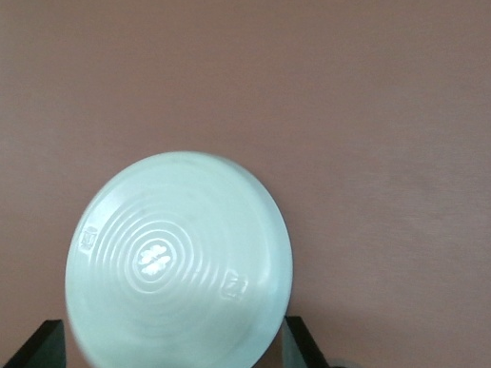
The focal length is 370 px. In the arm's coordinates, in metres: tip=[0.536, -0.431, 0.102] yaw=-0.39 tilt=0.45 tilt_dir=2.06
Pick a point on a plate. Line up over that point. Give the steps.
Plate: at (169, 337)
Going straight down, the gripper lands at: (225, 303)
Offset right in the image ≈ -0.040 m
Offset up in the image ≈ -0.024 m
Image right, in the arm's axes = (cos(yaw), sin(yaw)) = (cos(-0.39), sin(-0.39)) = (0.925, -0.380)
Image up, in the arm's axes = (-sin(yaw), cos(yaw)) = (0.380, 0.925)
Move = offset right · image right + offset up · image up = -0.040 · (0.925, -0.380) + (-0.024) · (0.380, 0.925) = (-0.046, -0.007) m
New position = tip + move = (0.536, -0.431) + (-0.046, -0.007) = (0.490, -0.438) m
Length of the move = √((-0.046)² + (-0.007)²) = 0.047 m
Already lined up (within 0.02 m)? 0.047 ≥ 0.02, so no
